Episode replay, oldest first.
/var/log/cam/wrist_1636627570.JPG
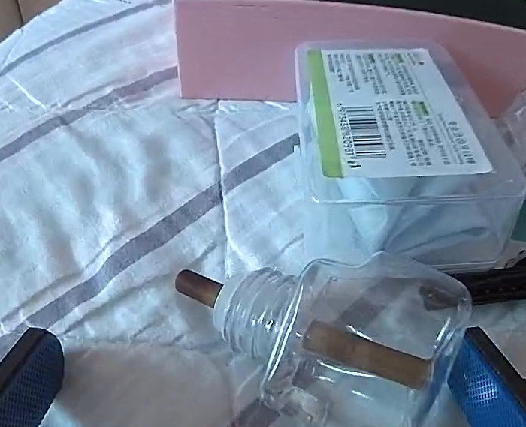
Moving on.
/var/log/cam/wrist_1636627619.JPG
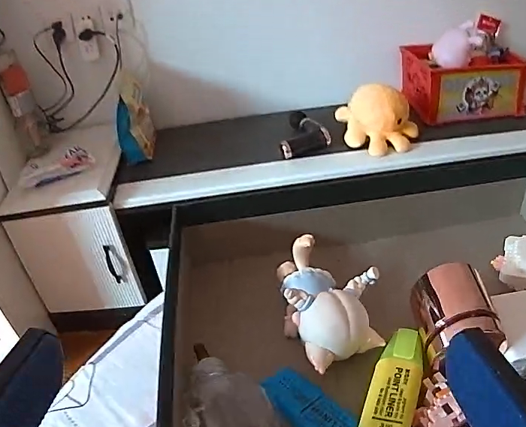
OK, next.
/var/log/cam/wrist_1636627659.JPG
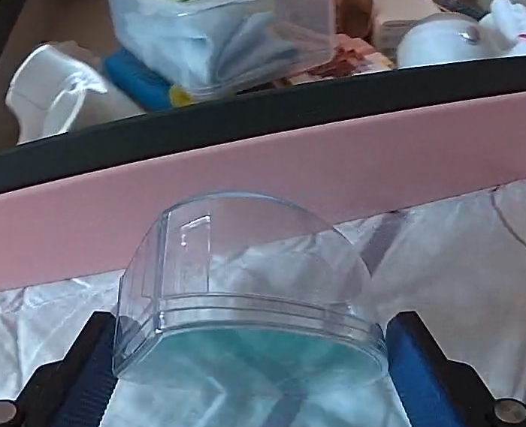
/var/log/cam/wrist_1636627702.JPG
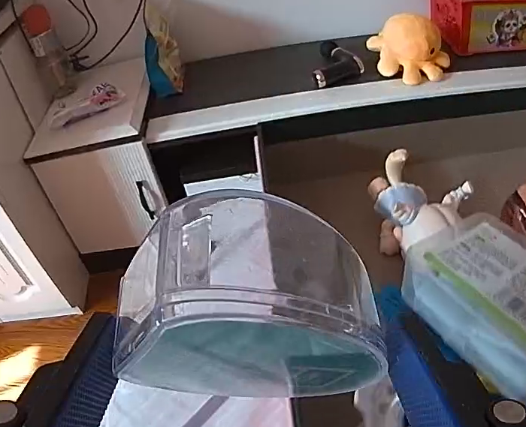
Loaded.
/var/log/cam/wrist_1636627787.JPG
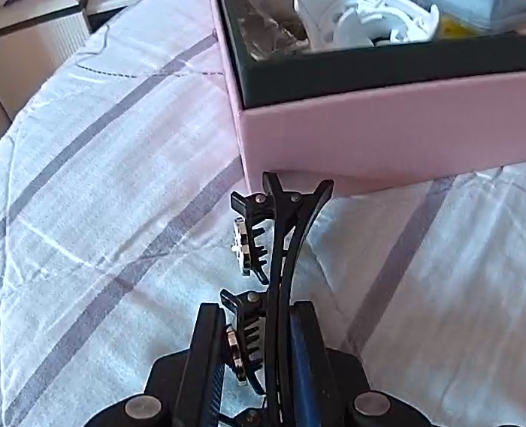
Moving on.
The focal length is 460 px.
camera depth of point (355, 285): 13.7 cm.
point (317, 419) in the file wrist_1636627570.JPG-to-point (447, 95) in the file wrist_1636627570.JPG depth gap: 2.9 cm.
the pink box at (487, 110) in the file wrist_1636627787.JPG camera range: 13.3 cm.
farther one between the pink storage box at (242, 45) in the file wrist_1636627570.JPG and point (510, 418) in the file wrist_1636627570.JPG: The pink storage box at (242, 45) in the file wrist_1636627570.JPG.
